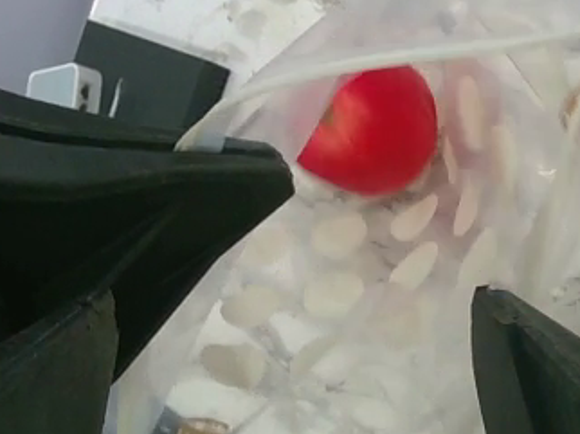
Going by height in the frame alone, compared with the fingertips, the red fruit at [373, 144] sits higher.
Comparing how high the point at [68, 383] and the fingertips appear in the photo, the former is lower.
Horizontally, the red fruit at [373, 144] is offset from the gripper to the right.
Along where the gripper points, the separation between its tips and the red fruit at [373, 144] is 159 mm.
